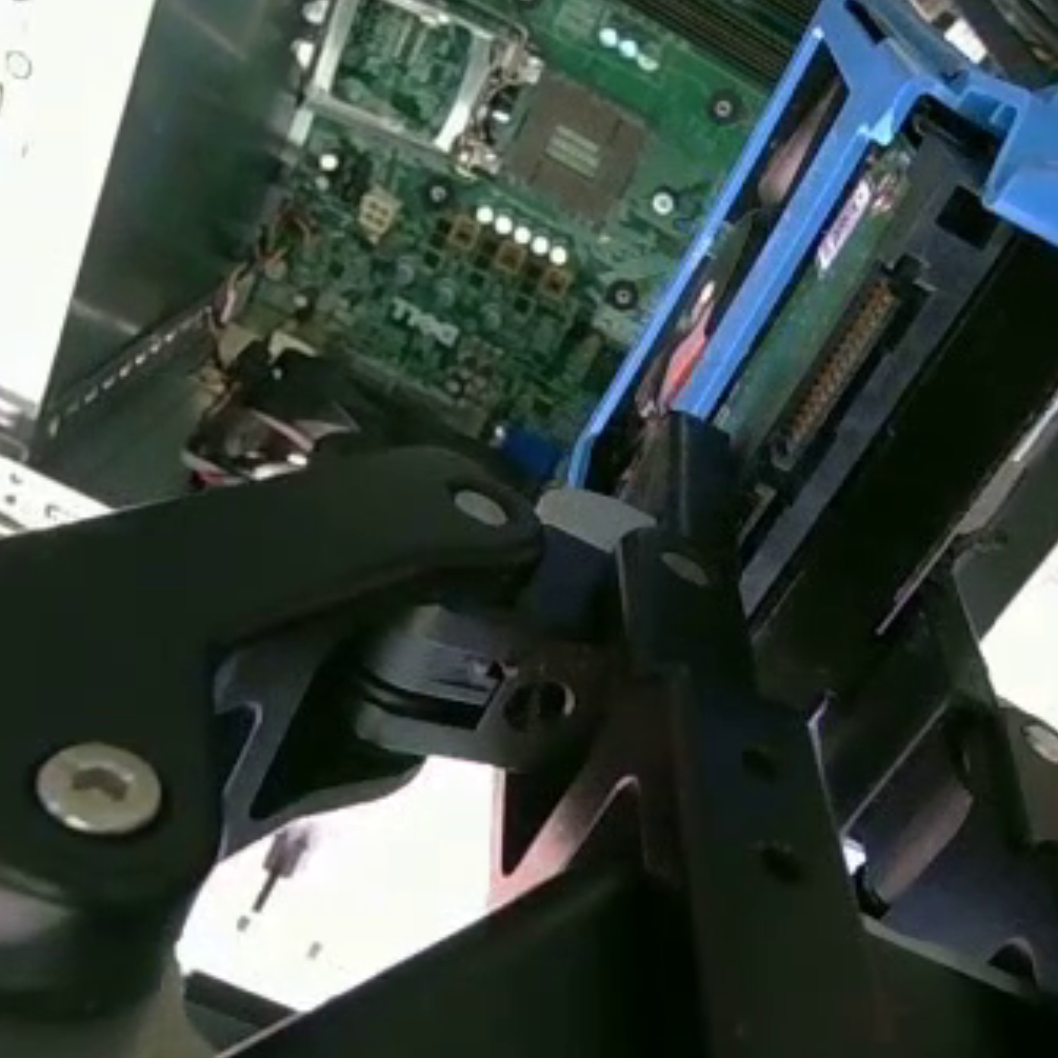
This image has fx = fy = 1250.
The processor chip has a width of 1.6 inches.
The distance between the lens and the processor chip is 17.1 inches.
